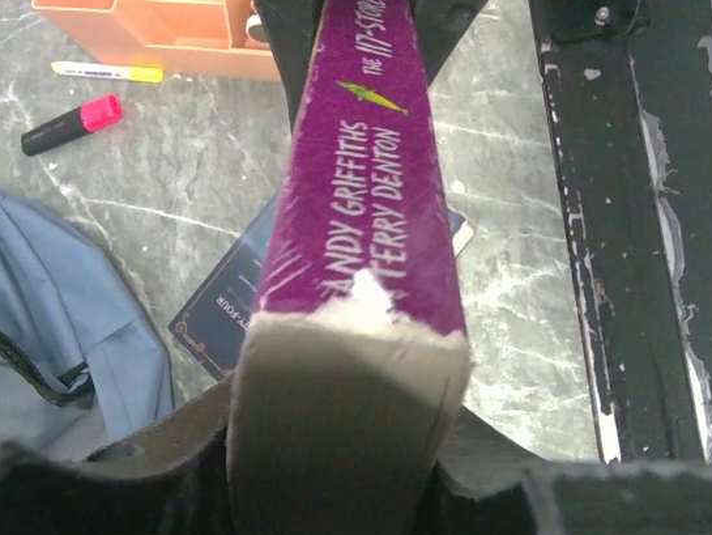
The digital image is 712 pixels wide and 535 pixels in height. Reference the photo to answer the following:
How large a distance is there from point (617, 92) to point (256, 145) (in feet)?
0.949

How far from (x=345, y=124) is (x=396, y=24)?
2.03 inches

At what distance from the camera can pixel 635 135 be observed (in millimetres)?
405

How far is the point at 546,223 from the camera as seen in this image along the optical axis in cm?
41.2

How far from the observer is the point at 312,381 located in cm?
6.1

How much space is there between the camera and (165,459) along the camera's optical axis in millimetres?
72

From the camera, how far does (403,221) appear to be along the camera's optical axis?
7.1cm

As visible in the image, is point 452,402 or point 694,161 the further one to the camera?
point 694,161

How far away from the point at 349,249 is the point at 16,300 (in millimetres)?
487

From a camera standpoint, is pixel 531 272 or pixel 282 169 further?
pixel 282 169

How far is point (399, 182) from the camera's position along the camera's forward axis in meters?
0.078

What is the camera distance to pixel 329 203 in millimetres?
70

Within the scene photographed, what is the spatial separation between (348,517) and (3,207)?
516mm

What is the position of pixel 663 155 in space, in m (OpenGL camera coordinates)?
(0.218, 0.079, -0.396)

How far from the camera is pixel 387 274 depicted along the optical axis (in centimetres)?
6.3

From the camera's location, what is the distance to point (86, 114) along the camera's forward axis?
1.722 feet

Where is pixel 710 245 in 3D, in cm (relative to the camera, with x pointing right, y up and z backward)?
(23.9, 1.5, -37.6)

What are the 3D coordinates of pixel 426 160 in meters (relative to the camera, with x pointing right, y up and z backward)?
(0.010, 0.016, -0.084)

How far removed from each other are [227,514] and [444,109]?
1.384 feet

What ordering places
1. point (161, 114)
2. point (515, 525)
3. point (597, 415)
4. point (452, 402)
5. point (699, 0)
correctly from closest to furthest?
1. point (515, 525)
2. point (452, 402)
3. point (597, 415)
4. point (699, 0)
5. point (161, 114)

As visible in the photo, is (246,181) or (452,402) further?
(246,181)

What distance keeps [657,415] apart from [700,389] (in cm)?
3.2

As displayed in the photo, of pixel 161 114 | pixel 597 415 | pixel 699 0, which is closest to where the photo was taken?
pixel 597 415
